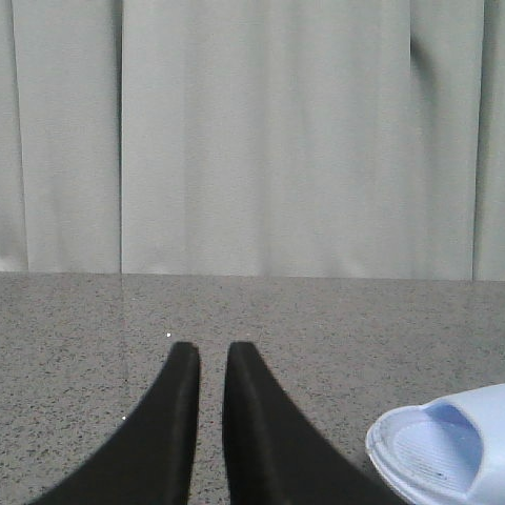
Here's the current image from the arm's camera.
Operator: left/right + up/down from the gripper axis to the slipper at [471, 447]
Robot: 13.2 centimetres right, 12.4 centimetres down
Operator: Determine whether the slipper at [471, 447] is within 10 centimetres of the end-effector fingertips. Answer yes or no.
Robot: no
